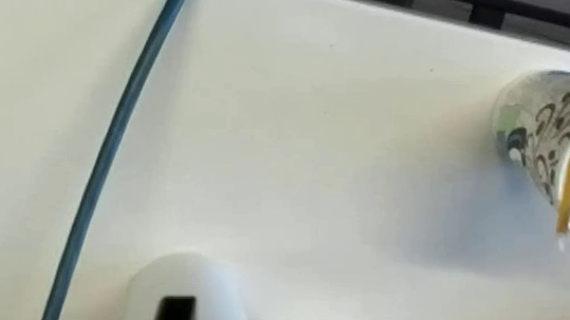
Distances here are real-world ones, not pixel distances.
Q: Now find how far point column 520, row 27 is from point column 226, row 3. A rough figure will do.
A: Measured in 3D, the distance from point column 226, row 3 to point column 520, row 27 is 11 in.
Q: The patterned paper cup at column 556, row 126 is how far from the camera? A rough figure will do.
A: In this image, the depth of the patterned paper cup at column 556, row 126 is roughly 16 in.
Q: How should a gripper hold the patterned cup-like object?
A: Gently, without squeezing its sides
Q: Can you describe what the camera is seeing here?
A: The view shows a mostly bare white surface with a blue cable running down the left side. A cup-like object with a dark leafy pattern is partly visible at the right edge, with something yellow-orange beside it. A rounded white object with a black rectangular part is at the bottom, probably part of the gripper.
Q: point column 522, row 265 further from lens than point column 520, row 27
Return a boolean.
A: False
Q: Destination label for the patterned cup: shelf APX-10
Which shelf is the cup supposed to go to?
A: Shelf APX-10
Q: I'm wondering how far the patterned paper cup at column 556, row 126 is from point column 532, row 249. A rough figure will do.
A: The vector from point column 532, row 249 to the patterned paper cup at column 556, row 126 has a length of 6 in.
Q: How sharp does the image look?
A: Somewhat soft and blurry
